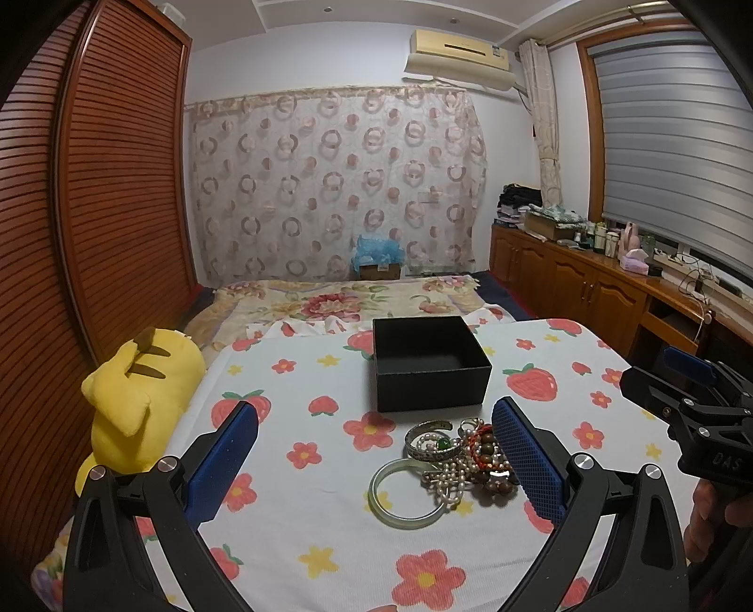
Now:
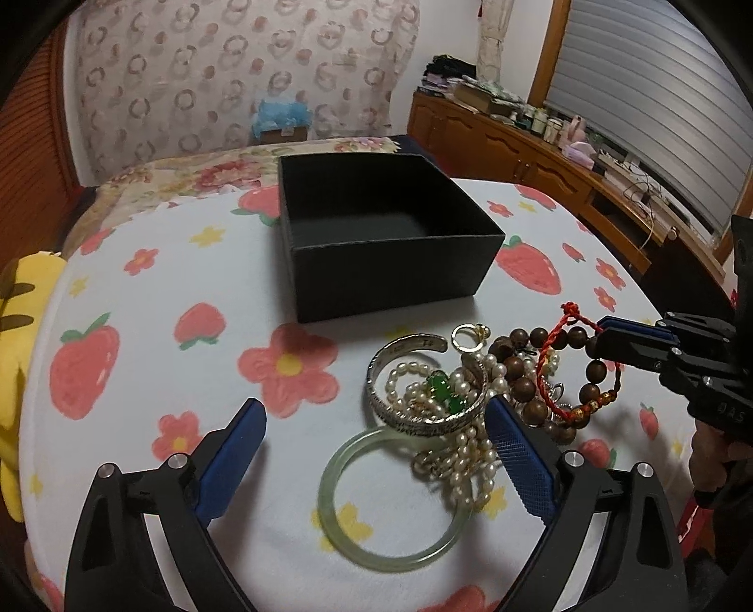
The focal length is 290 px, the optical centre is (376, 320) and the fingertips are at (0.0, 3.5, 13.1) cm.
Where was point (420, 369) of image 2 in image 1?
[437, 437]
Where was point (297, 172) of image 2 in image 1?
[385, 330]
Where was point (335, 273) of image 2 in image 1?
[397, 388]
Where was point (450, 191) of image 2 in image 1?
[470, 341]
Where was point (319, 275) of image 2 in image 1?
[390, 388]
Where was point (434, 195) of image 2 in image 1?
[462, 343]
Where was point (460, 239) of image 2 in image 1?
[463, 373]
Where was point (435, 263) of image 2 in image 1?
[450, 385]
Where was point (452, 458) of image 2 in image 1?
[442, 479]
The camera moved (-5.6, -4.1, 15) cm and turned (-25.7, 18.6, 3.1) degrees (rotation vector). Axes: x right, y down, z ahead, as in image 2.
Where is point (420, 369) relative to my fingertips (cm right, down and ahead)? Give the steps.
Match in image 1: (437, 437)
Lens distortion: too large to triangulate
Estimated depth ≈ 16.0 cm
Right of the camera = (x − centre x) × depth ÷ focal length = (420 − 376) × 16.0 ÷ 290 = 2.4 cm
Down from the camera = (y − centre y) × depth ÷ focal length = (369 − 320) × 16.0 ÷ 290 = 2.7 cm
Offset = (right, down, depth) − fingertips = (2.4, 2.7, 16.0) − (0.0, 3.5, 13.1) = (2.4, -0.8, 2.9) cm
Would closing now pinch that exact spot? no
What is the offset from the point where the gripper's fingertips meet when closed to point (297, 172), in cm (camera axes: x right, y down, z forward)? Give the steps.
Match in image 1: (385, 330)
Lens distortion: too large to triangulate
Estimated depth ≈ 20.4 cm
Right of the camera ≈ -6.3 cm
Down from the camera ≈ -11.8 cm
Offset = (right, down, depth) − fingertips = (-6.3, -11.8, 20.4) − (0.0, 3.5, 13.1) = (-6.3, -15.3, 7.3) cm
Would closing now pinch that exact spot? no
